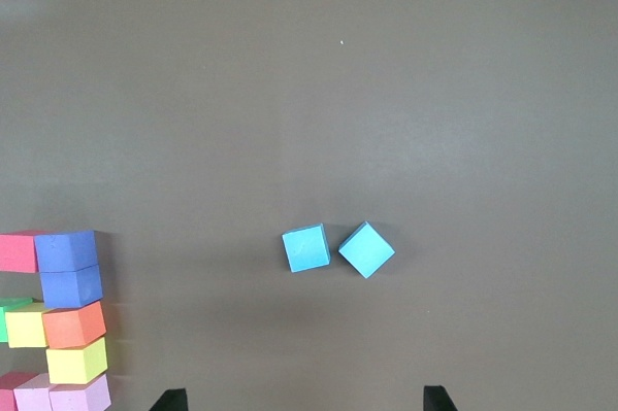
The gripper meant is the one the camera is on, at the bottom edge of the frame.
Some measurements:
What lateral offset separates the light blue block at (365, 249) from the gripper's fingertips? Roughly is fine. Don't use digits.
right by six centimetres
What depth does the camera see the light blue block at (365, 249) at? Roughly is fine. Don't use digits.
sixty centimetres
